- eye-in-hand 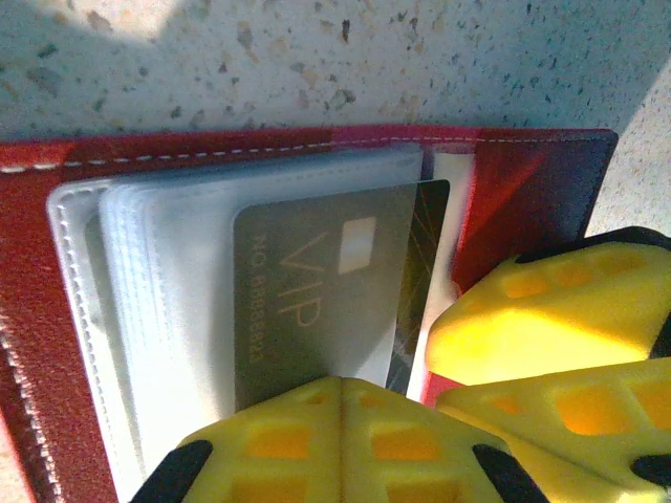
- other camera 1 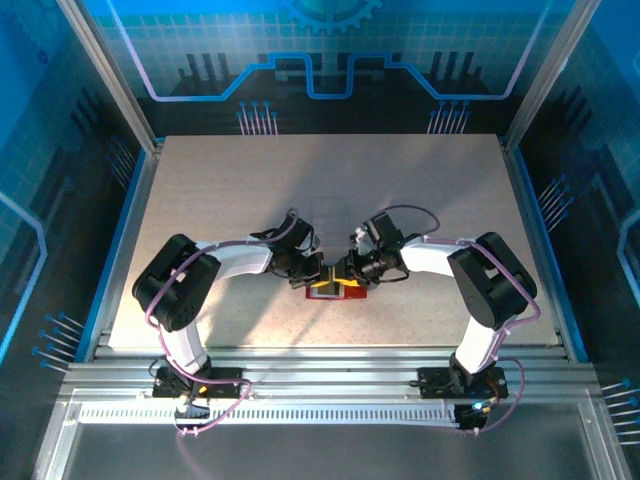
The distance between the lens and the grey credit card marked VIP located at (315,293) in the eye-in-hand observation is 7.8 centimeters.
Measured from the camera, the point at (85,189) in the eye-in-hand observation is 5.4 centimeters away.
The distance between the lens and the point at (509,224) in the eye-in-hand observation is 12.4 centimeters.
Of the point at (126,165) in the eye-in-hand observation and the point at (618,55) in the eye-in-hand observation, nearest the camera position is the point at (126,165) in the eye-in-hand observation.
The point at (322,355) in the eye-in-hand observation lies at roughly 8.6 centimeters from the camera.
